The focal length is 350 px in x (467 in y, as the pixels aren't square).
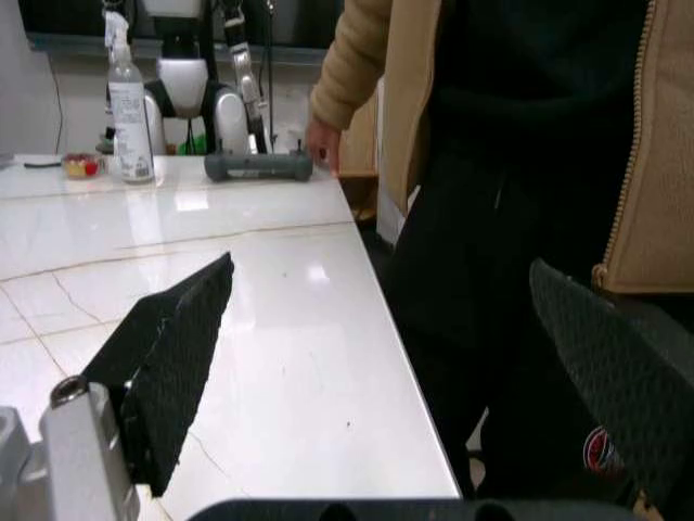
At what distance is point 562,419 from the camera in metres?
0.384

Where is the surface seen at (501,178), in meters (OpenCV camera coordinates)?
(0.173, -0.071, 0.387)

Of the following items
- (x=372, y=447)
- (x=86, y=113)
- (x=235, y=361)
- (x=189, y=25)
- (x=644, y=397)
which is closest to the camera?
(x=644, y=397)

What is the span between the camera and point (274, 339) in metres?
0.325

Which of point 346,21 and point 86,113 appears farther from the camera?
point 86,113

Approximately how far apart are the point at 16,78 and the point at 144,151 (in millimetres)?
2267

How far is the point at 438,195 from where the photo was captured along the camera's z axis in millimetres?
449

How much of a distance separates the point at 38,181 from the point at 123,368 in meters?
0.786

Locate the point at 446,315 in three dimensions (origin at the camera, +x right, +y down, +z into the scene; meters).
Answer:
(0.128, 0.049, 0.446)

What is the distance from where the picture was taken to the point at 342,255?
0.461 m

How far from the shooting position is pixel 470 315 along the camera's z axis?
432mm

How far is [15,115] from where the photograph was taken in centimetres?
213.0

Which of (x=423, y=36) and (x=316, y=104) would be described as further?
(x=316, y=104)

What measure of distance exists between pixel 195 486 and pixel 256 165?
54.1 centimetres

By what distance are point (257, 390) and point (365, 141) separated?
6.880 feet

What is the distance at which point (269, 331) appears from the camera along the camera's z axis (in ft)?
1.090

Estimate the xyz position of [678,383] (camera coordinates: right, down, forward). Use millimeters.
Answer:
(69, 19, 72)

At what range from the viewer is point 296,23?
2174 mm

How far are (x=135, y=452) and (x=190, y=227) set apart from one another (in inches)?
18.95

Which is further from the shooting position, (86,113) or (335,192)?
(86,113)

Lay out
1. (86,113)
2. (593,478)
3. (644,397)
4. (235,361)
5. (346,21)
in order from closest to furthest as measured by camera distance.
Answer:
1. (644,397)
2. (235,361)
3. (593,478)
4. (346,21)
5. (86,113)

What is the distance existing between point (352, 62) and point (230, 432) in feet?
1.943

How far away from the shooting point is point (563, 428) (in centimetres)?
38.6
